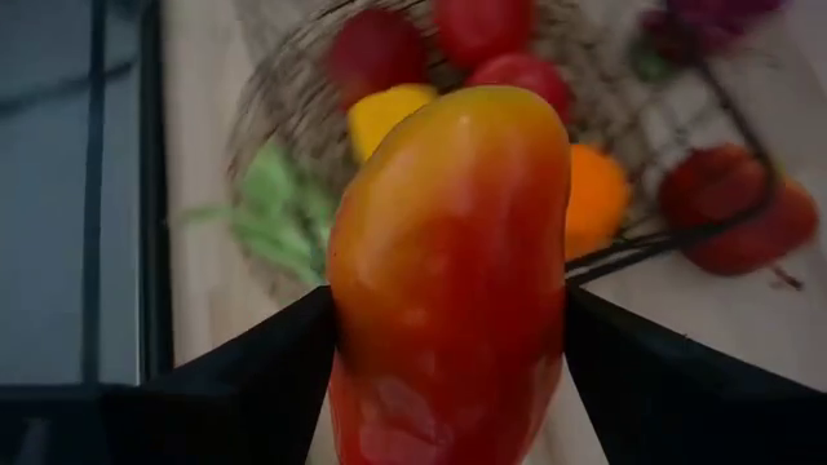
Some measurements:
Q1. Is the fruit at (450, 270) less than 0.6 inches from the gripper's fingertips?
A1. nope

